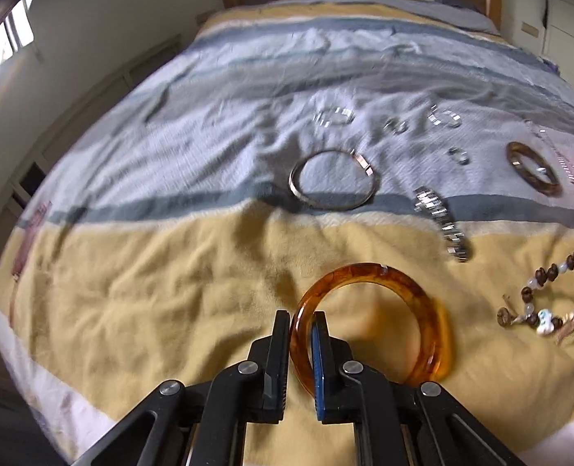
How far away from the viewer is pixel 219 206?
187 mm

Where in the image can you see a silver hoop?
(332, 179)

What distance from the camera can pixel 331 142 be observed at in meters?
0.218

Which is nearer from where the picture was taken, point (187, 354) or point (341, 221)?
point (187, 354)

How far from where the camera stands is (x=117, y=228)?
212 mm

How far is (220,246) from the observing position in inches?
6.41

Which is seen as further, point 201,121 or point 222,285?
point 201,121

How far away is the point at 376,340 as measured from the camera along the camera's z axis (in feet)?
0.376

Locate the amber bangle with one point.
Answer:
[409, 298]

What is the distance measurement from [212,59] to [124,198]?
55.6 cm

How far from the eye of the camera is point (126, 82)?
1.095 metres

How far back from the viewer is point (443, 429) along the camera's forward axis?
41 millimetres

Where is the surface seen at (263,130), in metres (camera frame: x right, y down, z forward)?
(-0.025, -0.106, 0.244)

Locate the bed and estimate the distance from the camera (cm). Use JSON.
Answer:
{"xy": [130, 286], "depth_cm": 17.0}

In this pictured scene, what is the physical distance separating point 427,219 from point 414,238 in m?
0.022

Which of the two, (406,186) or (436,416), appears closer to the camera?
(436,416)

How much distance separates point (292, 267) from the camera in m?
0.148

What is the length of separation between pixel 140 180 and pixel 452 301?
0.302 meters

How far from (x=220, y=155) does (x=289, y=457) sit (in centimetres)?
24.2

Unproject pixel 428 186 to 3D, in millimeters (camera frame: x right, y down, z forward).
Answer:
(108, -38, 170)
